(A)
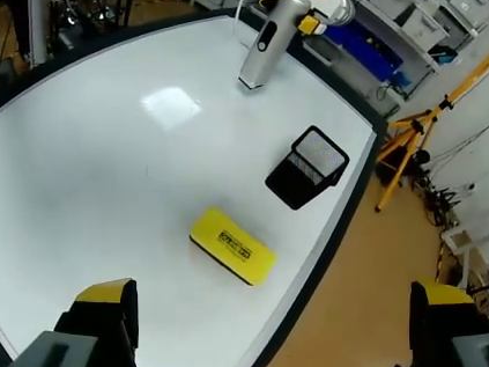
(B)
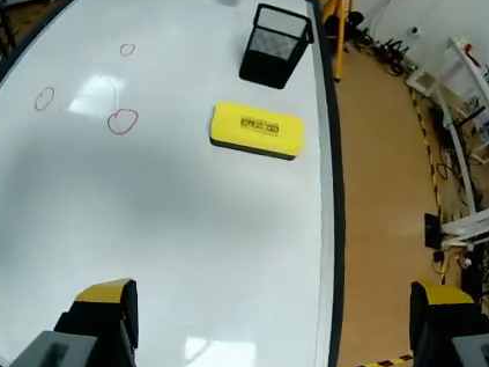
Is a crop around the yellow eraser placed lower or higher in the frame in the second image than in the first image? Higher.
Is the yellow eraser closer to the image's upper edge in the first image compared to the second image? No.
